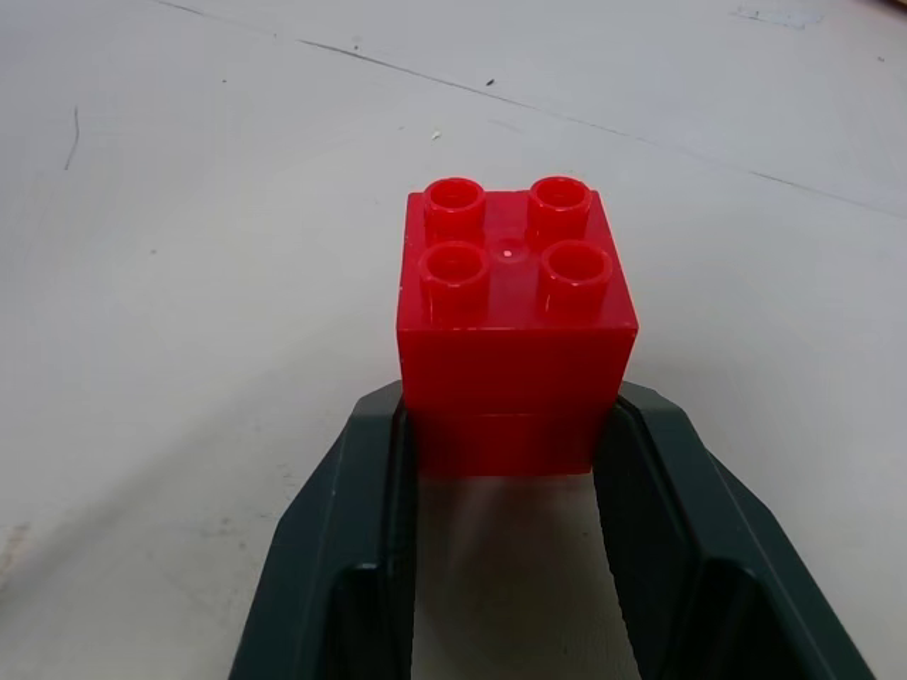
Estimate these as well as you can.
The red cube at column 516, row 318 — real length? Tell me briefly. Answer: The maximum extent of the red cube at column 516, row 318 is roughly 4.7 cm.
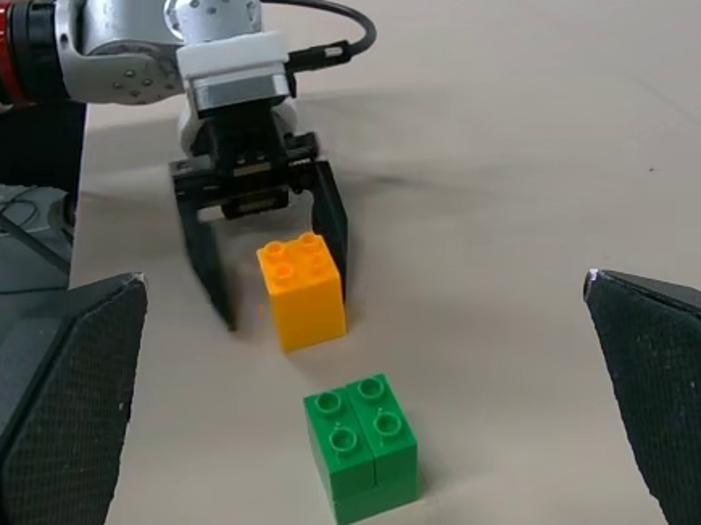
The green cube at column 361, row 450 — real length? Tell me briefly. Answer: The maximum extent of the green cube at column 361, row 450 is roughly 4.5 cm.
